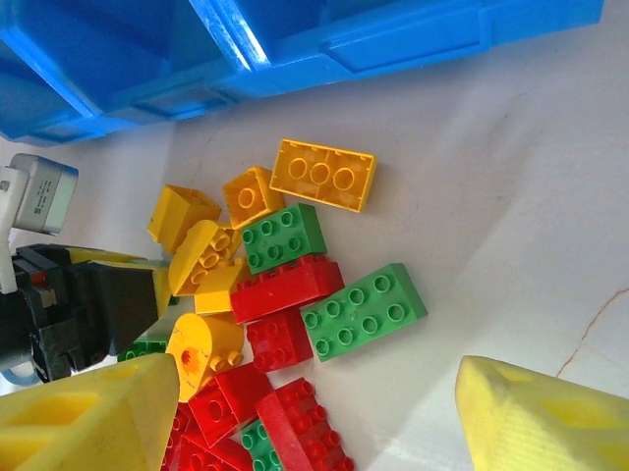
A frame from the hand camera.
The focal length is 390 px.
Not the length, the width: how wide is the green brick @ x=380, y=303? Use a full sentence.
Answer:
The real-world width of the green brick @ x=380, y=303 is close to 31 millimeters.
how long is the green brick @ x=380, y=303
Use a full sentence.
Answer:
From one end to the other, the green brick @ x=380, y=303 is roughly 66 millimeters.
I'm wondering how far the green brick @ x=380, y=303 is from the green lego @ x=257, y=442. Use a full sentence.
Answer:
Taking depth into account, the green lego @ x=257, y=442 and the green brick @ x=380, y=303 are 121 millimeters apart.
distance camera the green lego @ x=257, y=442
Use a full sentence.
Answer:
The range from the camera to the green lego @ x=257, y=442 is 237 millimeters.
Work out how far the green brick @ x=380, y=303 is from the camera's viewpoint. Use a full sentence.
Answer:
From the lens, the green brick @ x=380, y=303 is about 202 millimeters away.
